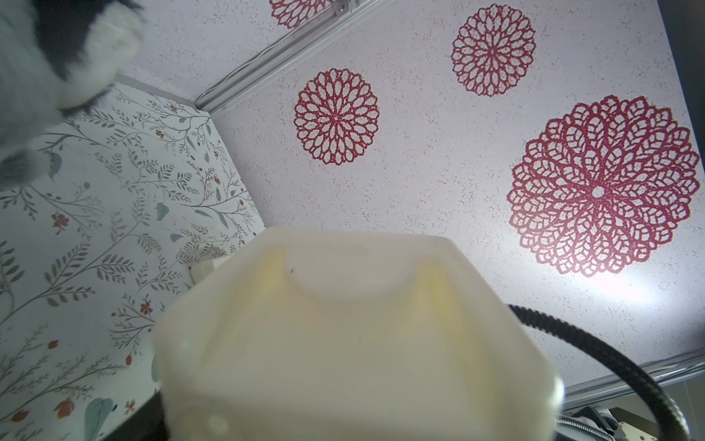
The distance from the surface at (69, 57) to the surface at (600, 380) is 1055 mm.
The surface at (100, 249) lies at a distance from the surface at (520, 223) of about 771 mm.
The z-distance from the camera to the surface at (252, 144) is 650 mm.
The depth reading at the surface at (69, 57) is 90 mm.
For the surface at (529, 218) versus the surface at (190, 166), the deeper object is the surface at (529, 218).
